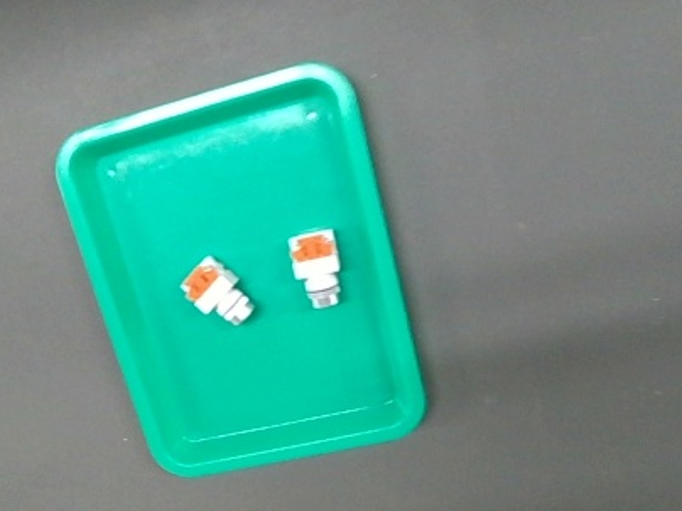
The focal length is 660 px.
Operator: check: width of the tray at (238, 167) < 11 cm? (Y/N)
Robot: N
